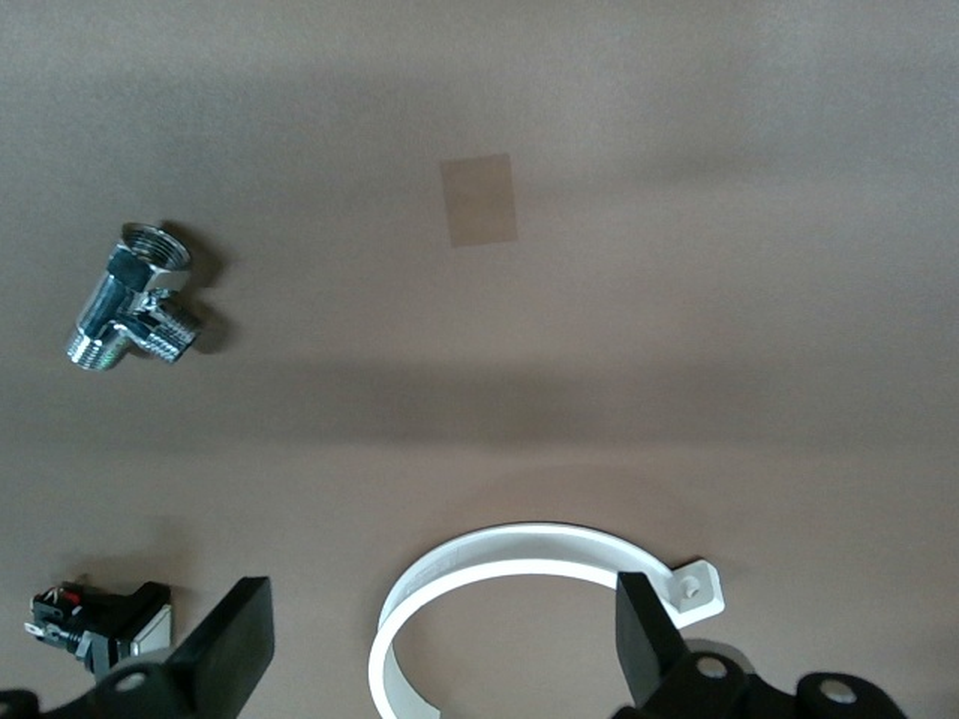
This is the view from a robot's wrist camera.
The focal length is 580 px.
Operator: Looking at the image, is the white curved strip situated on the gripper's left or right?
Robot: right
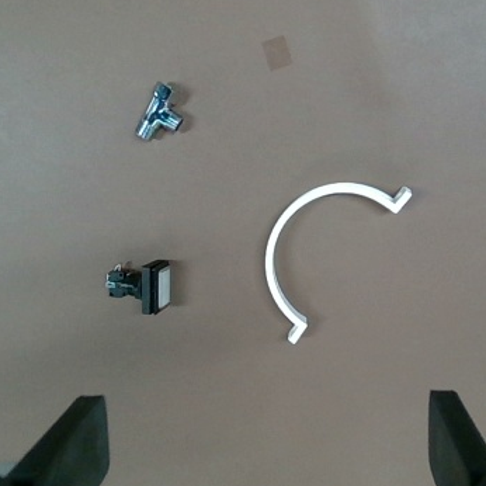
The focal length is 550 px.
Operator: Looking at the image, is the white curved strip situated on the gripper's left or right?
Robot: right
